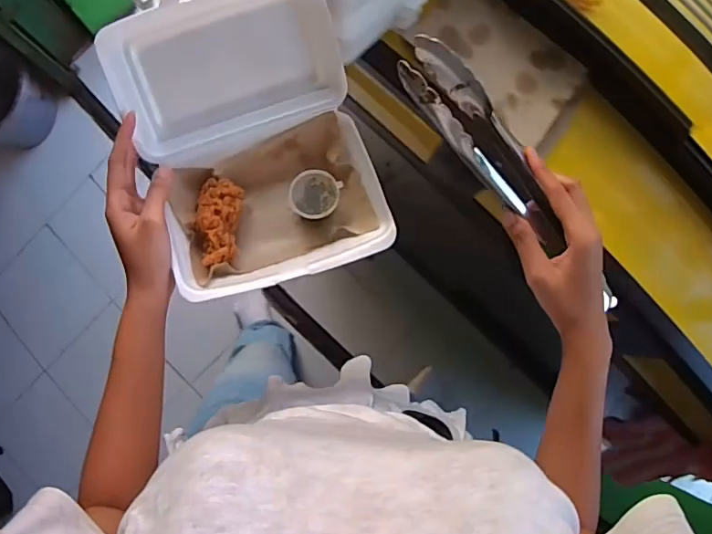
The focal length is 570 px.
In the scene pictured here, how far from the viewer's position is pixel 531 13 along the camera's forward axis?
569 mm

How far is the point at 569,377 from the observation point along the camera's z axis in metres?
0.43

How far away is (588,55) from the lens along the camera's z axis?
55.4 centimetres

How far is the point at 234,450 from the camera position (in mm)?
270

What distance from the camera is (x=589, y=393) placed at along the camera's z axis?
419 millimetres

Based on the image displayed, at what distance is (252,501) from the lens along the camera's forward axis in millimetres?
246

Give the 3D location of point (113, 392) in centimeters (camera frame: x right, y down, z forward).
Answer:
(-19.3, 11.0, 42.6)

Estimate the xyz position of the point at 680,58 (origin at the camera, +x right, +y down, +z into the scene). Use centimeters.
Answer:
(43.9, -24.8, 61.8)

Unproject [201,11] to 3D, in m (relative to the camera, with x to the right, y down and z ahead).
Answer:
(-0.122, -0.203, 0.407)

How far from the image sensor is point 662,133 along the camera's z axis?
0.56 metres

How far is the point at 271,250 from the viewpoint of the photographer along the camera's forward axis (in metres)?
0.50

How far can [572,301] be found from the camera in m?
0.41
